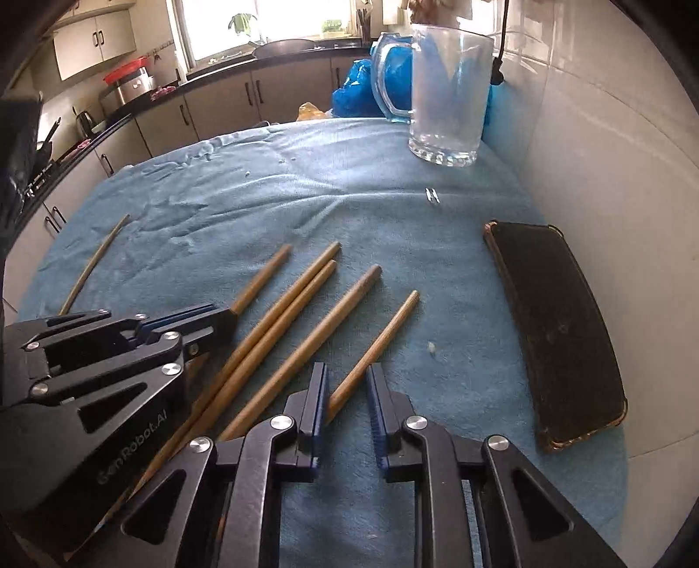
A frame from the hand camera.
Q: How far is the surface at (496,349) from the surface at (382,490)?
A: 9.4 cm
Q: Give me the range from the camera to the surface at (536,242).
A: 15.8 cm
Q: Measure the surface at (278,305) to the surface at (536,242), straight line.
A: 18.5 cm
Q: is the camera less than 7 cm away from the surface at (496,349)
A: no
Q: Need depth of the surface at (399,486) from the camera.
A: 9.7 cm
